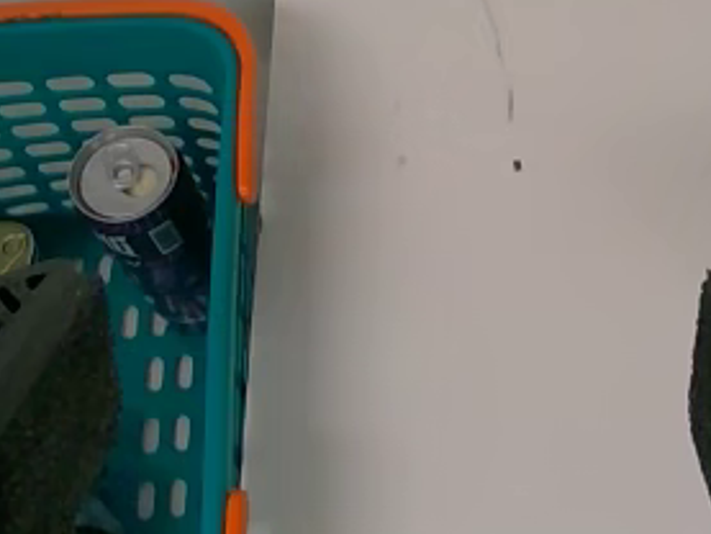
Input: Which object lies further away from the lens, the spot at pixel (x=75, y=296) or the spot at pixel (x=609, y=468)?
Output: the spot at pixel (x=609, y=468)
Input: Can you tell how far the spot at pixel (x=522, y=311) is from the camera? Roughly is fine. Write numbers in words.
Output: forty-six centimetres
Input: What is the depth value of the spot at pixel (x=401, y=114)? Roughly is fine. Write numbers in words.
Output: fifty-one centimetres
